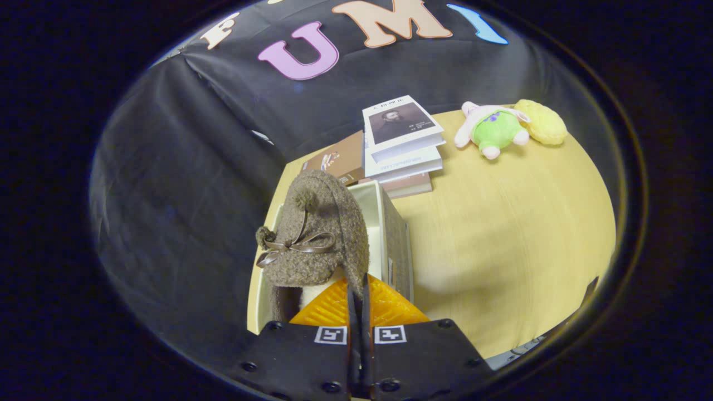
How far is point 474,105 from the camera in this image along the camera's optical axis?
38.8 cm

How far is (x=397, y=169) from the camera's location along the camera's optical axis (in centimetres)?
36.5

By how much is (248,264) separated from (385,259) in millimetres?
673

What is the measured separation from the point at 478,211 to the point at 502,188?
0.294ft

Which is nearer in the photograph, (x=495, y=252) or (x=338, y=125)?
(x=495, y=252)

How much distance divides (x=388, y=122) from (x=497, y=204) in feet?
1.125

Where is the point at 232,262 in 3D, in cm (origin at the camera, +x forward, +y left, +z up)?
(54.8, 49.6, -24.3)

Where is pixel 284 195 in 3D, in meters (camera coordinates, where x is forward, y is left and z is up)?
(0.653, 0.292, 0.052)

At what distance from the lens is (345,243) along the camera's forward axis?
131 millimetres

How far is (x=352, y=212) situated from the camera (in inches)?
5.64

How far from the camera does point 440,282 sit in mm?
282

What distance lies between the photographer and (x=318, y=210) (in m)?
0.143

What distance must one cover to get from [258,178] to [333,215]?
80.5cm

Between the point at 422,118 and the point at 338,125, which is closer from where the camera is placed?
the point at 422,118

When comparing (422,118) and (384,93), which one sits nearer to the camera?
(422,118)

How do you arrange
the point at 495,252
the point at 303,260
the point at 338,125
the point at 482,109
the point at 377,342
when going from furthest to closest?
the point at 338,125 → the point at 482,109 → the point at 495,252 → the point at 303,260 → the point at 377,342

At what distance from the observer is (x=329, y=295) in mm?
109

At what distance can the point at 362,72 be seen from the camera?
52.6 centimetres

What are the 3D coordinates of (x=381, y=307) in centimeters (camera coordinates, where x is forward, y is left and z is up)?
(9.4, -1.3, -6.9)

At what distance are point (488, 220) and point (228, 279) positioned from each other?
82.7 centimetres

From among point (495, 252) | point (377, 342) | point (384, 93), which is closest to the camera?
point (377, 342)

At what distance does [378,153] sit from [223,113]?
32.48 inches

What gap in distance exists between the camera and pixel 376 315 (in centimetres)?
8.7
